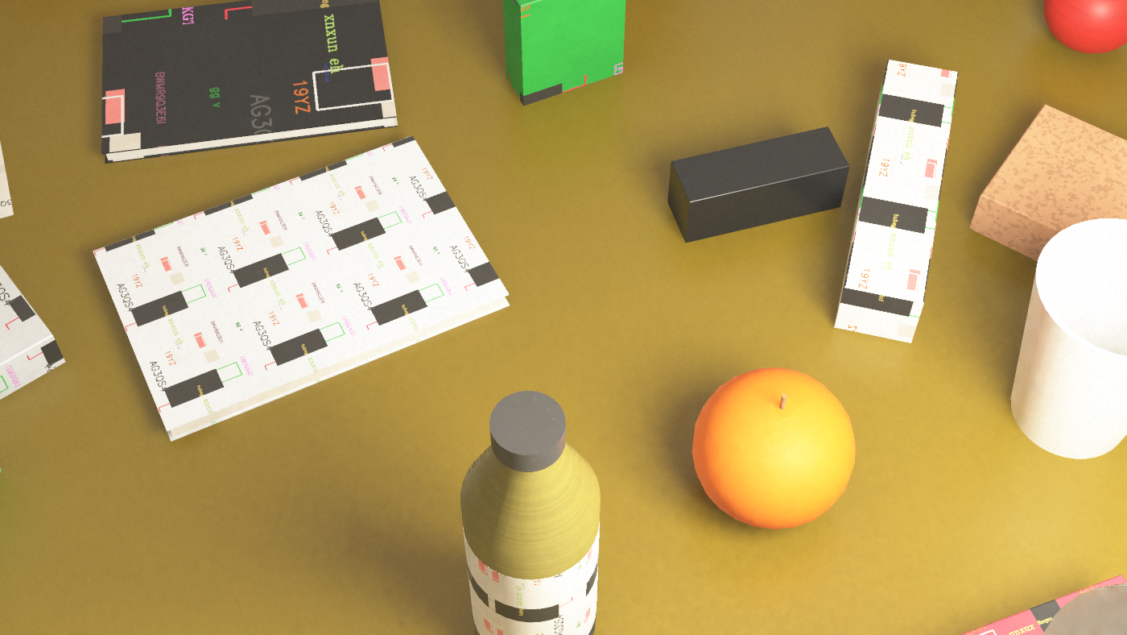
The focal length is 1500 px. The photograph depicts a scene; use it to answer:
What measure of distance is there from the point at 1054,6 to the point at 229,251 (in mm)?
540

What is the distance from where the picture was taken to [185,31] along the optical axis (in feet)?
3.233

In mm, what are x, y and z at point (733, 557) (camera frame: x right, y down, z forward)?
(87, 122, 769)

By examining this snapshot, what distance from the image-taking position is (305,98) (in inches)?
37.37

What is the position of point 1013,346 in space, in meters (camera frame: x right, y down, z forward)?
(0.254, 0.017, 0.847)

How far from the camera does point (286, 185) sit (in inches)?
35.58

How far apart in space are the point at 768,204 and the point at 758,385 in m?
0.174

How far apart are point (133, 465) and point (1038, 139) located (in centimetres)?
55.4

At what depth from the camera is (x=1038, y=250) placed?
876 mm

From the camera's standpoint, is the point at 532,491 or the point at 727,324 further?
the point at 727,324

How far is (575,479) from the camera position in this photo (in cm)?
61.7

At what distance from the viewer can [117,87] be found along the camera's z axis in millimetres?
955

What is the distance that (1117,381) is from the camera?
0.726 meters

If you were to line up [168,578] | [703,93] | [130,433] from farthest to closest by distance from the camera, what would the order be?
[703,93], [130,433], [168,578]

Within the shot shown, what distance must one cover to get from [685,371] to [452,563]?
0.172 meters

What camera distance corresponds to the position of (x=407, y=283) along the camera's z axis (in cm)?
86.0

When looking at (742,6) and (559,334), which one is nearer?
(559,334)

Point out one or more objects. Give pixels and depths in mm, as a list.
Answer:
- cup [1064, 367]: 739 mm
- book [296, 284]: 859 mm
